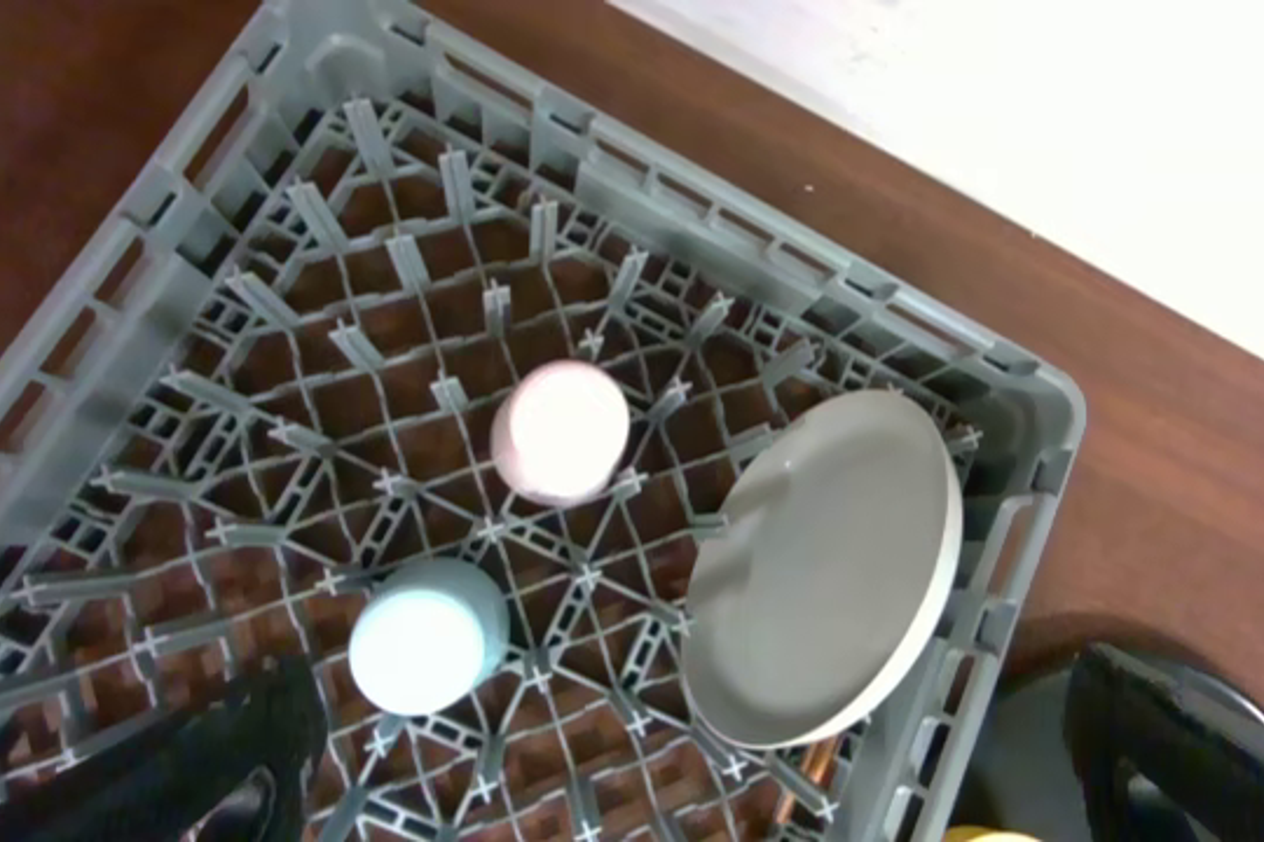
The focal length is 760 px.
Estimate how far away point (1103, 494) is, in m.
0.55
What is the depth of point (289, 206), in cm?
44.1
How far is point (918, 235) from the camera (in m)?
0.55
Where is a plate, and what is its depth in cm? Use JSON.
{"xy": [825, 571], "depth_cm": 36.6}
